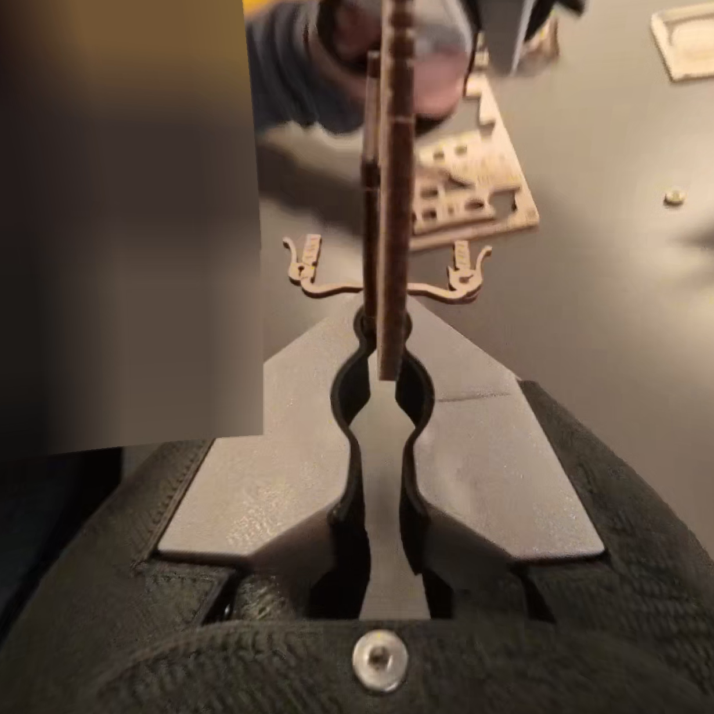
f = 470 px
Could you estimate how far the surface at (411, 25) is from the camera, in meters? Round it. Approximately 0.08 m.
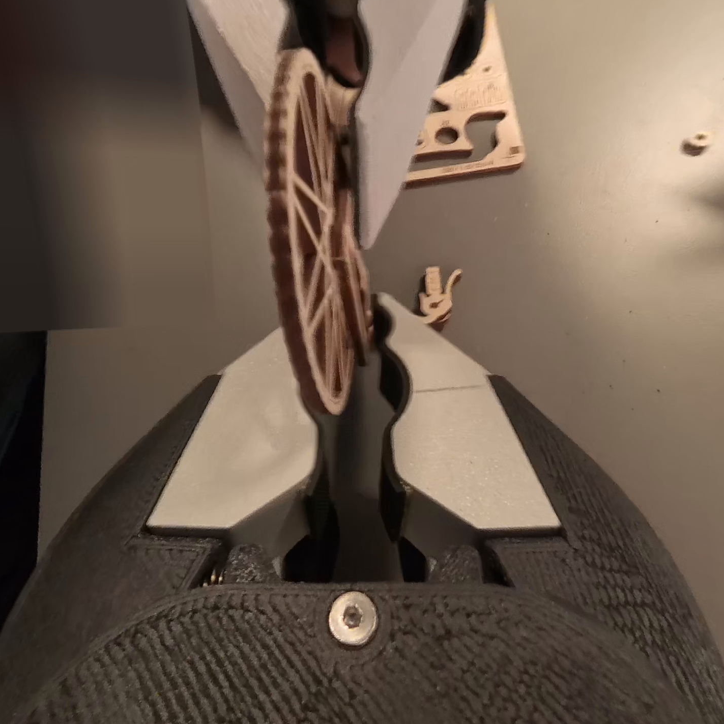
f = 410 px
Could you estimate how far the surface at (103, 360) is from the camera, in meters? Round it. Approximately 0.19 m.
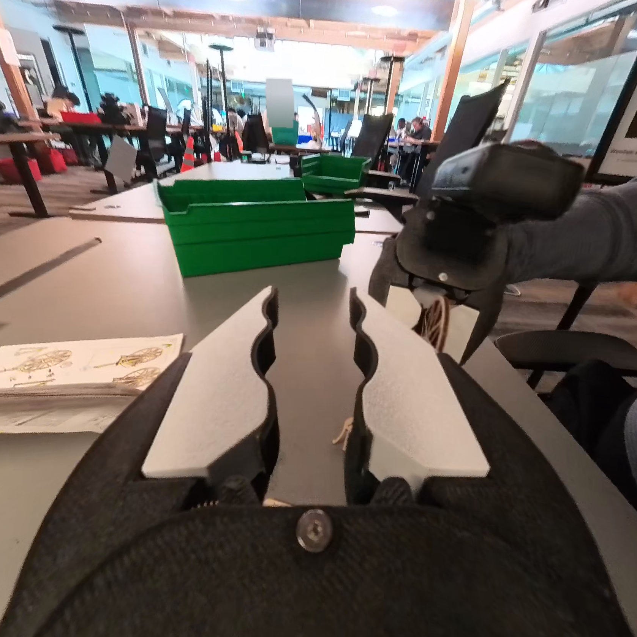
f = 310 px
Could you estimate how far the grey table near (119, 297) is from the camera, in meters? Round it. Approximately 0.39 m.
